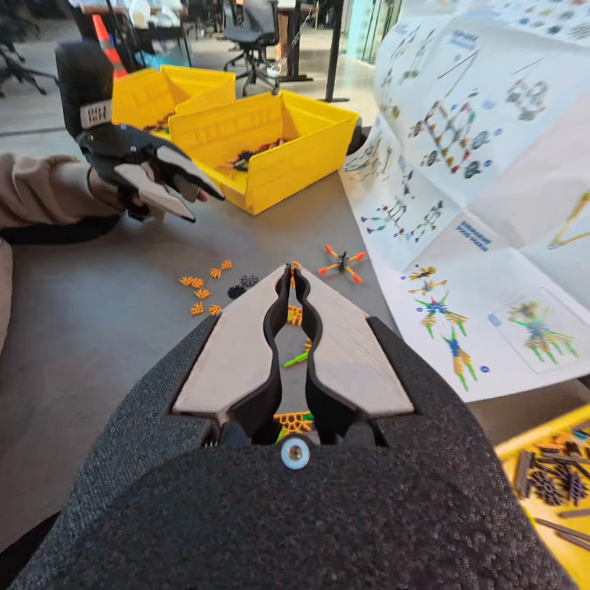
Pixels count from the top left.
Compare the depth of the surface at <1, 88> and the surface at <508, 452>. Which is farther? Format: JSON Answer: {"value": "surface at <1, 88>"}
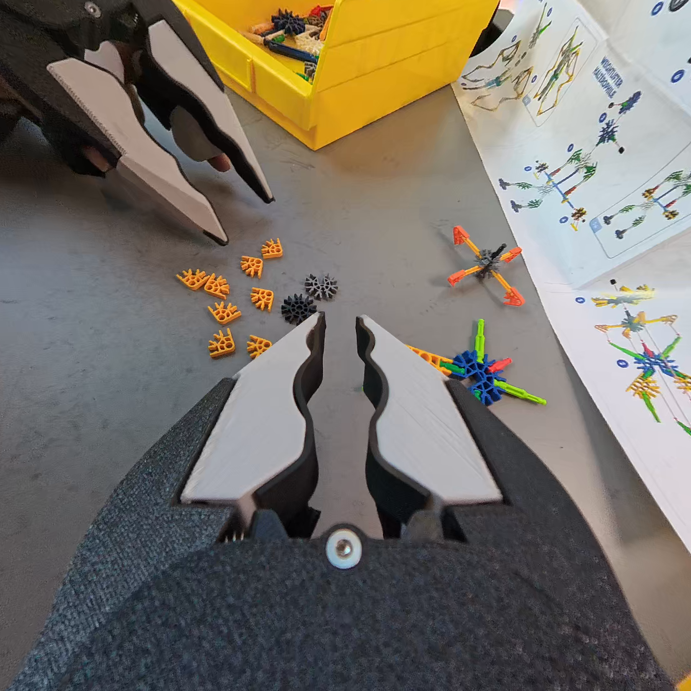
Compare the depth of the surface at <468, 54> and the surface at <479, 329>. Which is farther? Format: JSON Answer: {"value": "surface at <468, 54>"}
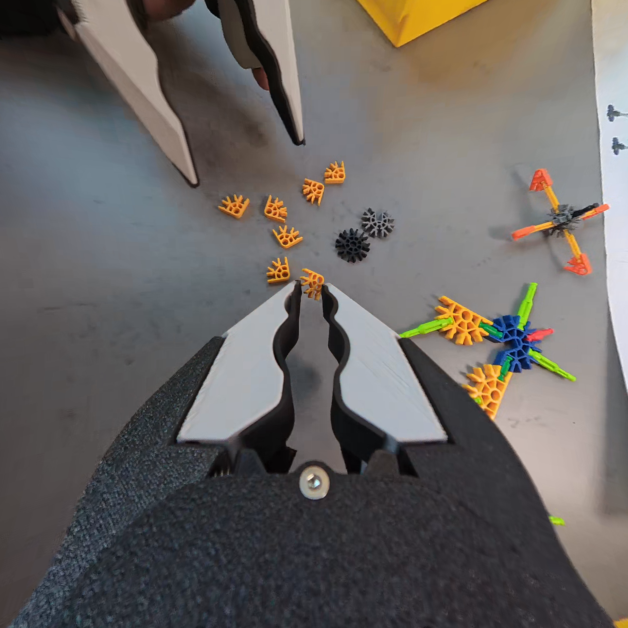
Compare the depth of the surface at <80, 342> and the surface at <90, 39>. Which is farther? Format: JSON Answer: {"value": "surface at <80, 342>"}
